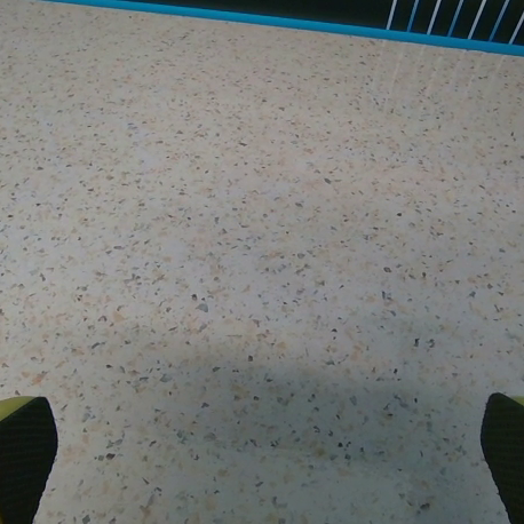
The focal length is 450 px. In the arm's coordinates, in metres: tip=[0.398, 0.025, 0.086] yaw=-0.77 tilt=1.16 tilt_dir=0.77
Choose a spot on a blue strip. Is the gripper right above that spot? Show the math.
Blue strip: pixel (96, 2)
Spot straight below the gripper: (254, 503)
Offset right in the picture ≈ -0.144 m
Offset up in the picture ≈ 0.390 m
Picture right, in the arm's axes = (cos(yaw), sin(yaw)) = (cos(-0.77), sin(-0.77)) = (0.718, -0.696)
Picture up, in the arm's axes = (-sin(yaw), cos(yaw)) = (0.696, 0.718)
Move = offset right × picture right + offset up × picture up = -0.144 × (0.718, -0.696) + 0.390 × (0.696, 0.718) = (0.168, 0.380) m
Target = tip + move = (0.398, 0.025) + (0.168, 0.380) = (0.566, 0.405) m
Distance to move = √(0.168² + 0.380²) = 0.415 m
Lined up (within 0.02 m)? 0.415 ≥ 0.02, so no
